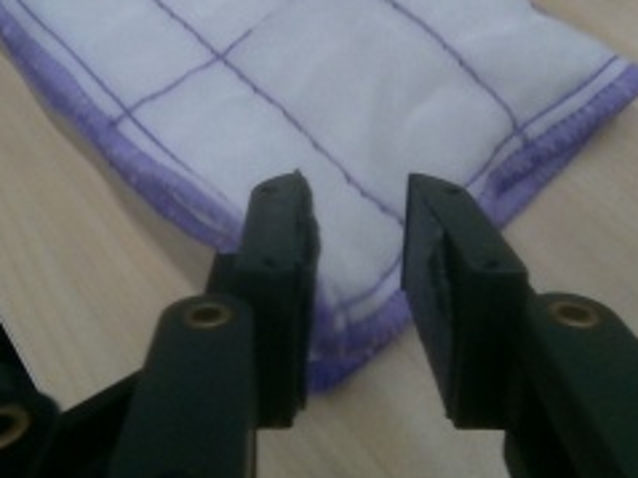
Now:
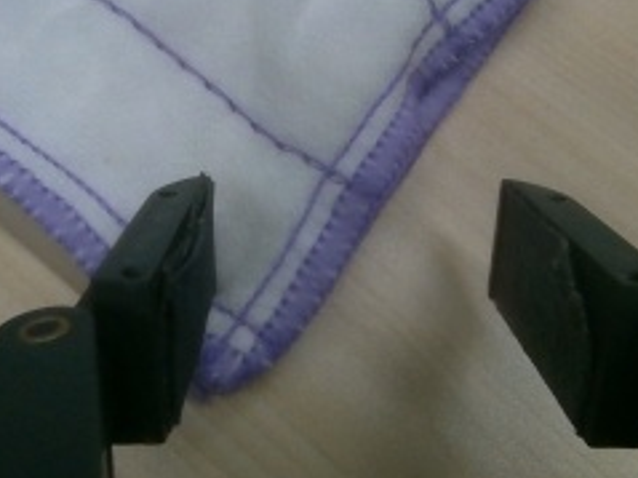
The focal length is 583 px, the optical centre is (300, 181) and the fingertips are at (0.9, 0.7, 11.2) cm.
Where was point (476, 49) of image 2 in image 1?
[550, 160]
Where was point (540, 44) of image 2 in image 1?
[611, 163]
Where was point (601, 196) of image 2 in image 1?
out of view
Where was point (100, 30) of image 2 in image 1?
[258, 114]
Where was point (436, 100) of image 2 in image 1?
[512, 198]
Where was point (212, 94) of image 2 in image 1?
[334, 167]
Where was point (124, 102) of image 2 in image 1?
[268, 166]
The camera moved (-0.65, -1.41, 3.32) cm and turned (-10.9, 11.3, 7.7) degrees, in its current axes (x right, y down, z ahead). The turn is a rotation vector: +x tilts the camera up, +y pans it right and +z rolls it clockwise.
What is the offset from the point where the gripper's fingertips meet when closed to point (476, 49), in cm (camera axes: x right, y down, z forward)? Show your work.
In image 1: (550, 160)
Lens distortion: small
With the camera's turn undone = (550, 160) rotated by (10.9, -11.3, -7.7) degrees = (416, 26)
Disparity in x = 416 − 476 = -60 px
Pixels from centre = 416 − 300 = 116 px
Depth = (focal length × move right − pixels from centre × move ahead) ÷ disparity = (583 × (-0.65) − 116 × 3.32) ÷ (-60) = (-378.95 − 385.12) ÷ (-60) = -764.07 ÷ (-60) = 12.7 cm
Right of the camera = (x − centre x) × depth ÷ focal length = (476 − 300) × 12.7 ÷ 583 = 3.8 cm
Down from the camera = (y − centre y) × depth ÷ focal length = (49 − 181) × 12.7 ÷ 583 = -2.9 cm
From the fingertips = (right, down, depth) − fingertips = (3.8, -2.9, 12.7) − (0.9, 0.7, 11.2) = (2.9, -3.6, 1.5) cm
Is that point where the fingertips would close? no
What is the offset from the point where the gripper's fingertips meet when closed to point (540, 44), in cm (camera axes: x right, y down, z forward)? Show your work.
In image 1: (611, 163)
Lens distortion: small
With the camera's turn undone = (611, 163) rotated by (10.9, -11.3, -7.7) degrees = (470, 23)
Disparity in x = 470 − 540 = -70 px
Pixels from centre = 470 − 300 = 170 px
Depth = (focal length × move right − pixels from centre × move ahead) ÷ disparity = (583 × (-0.65) − 170 × 3.32) ÷ (-70) = (-378.95 − 564.4) ÷ (-70) = -943.35 ÷ (-70) = 13.5 cm
Right of the camera = (x − centre x) × depth ÷ focal length = (540 − 300) × 13.5 ÷ 583 = 5.6 cm
Down from the camera = (y − centre y) × depth ÷ focal length = (44 − 181) × 13.5 ÷ 583 = -3.2 cm
From the fingertips = (right, down, depth) − fingertips = (5.6, -3.2, 13.5) − (0.9, 0.7, 11.2) = (4.7, -3.9, 2.3) cm
Is that point where the fingertips would close? no
